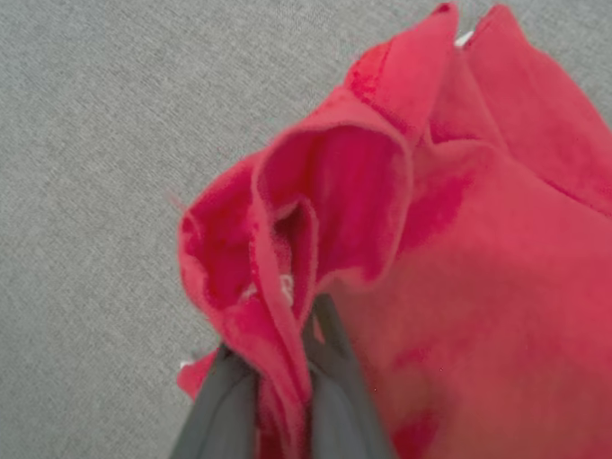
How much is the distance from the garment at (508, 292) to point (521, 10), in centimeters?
The straight-line distance between the garment at (508, 292) and point (521, 10) is 10.7 cm.

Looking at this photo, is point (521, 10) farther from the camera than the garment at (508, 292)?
Yes.

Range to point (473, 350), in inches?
The range from the camera to point (473, 350) is 5.7 in.

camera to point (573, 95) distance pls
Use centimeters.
The range from the camera to point (573, 95) is 15.7 cm.

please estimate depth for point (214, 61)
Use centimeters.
In camera coordinates, point (214, 61) has a depth of 18.1 cm.

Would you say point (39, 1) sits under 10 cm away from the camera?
No.

